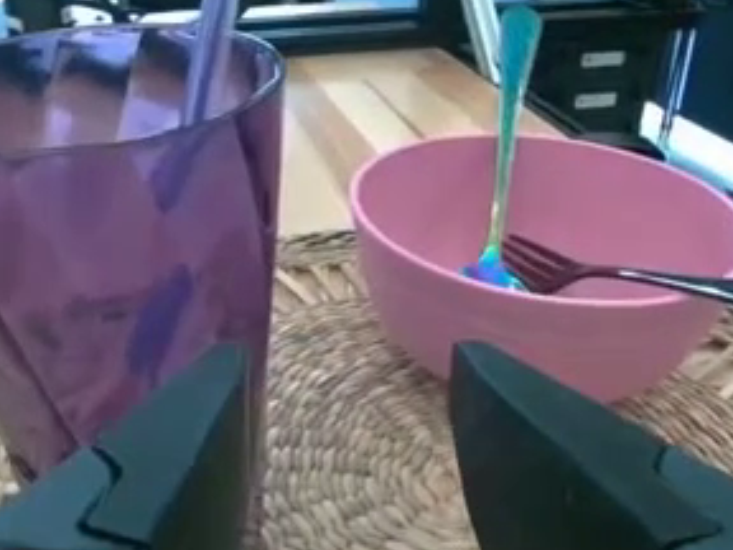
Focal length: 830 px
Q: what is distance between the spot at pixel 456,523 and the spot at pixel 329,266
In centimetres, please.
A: 17.7
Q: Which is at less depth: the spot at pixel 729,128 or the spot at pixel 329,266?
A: spot at pixel 329,266
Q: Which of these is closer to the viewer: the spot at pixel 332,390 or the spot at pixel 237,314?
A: spot at pixel 237,314
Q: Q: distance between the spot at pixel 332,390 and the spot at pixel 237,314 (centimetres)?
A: 16.1
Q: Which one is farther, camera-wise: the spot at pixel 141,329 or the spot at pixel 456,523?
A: spot at pixel 456,523
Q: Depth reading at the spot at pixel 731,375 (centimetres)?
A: 36.8
